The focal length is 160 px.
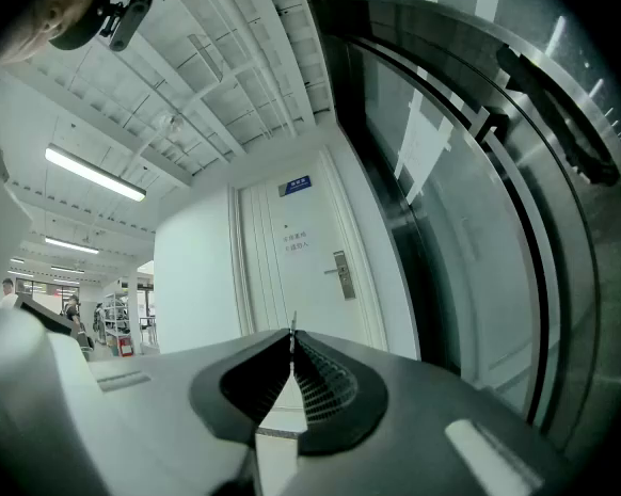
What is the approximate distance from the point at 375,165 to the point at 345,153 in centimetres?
32.2

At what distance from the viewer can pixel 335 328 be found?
1024 mm

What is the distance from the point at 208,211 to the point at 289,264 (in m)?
1.07

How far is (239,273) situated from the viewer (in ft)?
4.09

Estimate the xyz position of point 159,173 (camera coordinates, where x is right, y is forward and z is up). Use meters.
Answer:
(-1.778, 1.362, 0.909)

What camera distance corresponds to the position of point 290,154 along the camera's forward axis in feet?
4.50

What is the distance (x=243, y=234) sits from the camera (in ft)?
4.43

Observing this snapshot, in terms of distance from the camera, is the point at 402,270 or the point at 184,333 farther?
the point at 184,333

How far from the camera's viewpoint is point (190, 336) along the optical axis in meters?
1.25

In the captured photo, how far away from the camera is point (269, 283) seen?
1203 millimetres

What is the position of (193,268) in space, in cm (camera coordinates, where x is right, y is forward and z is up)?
(-117.3, 138.3, -20.1)

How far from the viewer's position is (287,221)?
1.27 metres

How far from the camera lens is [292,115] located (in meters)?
1.40

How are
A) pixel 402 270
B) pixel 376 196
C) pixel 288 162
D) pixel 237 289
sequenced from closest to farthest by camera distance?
pixel 402 270 → pixel 376 196 → pixel 237 289 → pixel 288 162

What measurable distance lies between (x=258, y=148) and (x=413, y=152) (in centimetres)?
146.7

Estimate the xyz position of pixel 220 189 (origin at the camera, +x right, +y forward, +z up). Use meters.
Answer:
(-0.946, 1.506, 0.629)

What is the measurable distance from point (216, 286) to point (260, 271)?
18.31 inches

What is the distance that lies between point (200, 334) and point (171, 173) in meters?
1.87

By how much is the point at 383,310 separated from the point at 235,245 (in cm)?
124.1

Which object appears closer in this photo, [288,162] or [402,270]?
[402,270]

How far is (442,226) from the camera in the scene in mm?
615

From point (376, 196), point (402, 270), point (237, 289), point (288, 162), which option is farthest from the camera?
point (288, 162)

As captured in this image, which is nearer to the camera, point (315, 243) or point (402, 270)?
point (402, 270)
